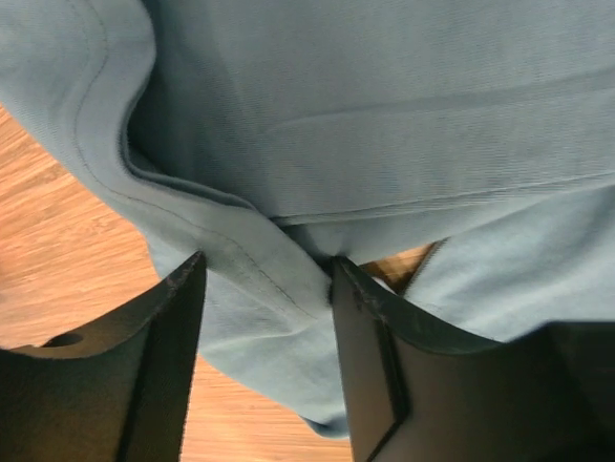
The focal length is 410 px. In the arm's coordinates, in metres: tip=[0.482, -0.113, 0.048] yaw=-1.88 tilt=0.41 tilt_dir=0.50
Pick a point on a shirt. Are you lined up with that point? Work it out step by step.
Shirt: at (384, 84)
Going straight down, the gripper lands at: (270, 262)
Offset right in the picture ~ 0.031 m
Offset up in the picture ~ 0.065 m
Picture right, in the arm's axes = (cos(yaw), sin(yaw)) = (cos(-1.88), sin(-1.88)) = (-0.304, -0.953)
Picture up, in the arm's axes = (-sin(yaw), cos(yaw)) = (0.953, -0.304)
Move = offset right * picture right + offset up * picture up = 0.031 * (-0.304, -0.953) + 0.065 * (0.953, -0.304) = (0.053, -0.049) m
Target = tip + move = (0.482, -0.113) + (0.053, -0.049) = (0.535, -0.162) m
Distance to move = sqrt(0.053**2 + (-0.049)**2) = 0.072 m
Lined up (within 0.02 m)? 0.072 >= 0.02, so no
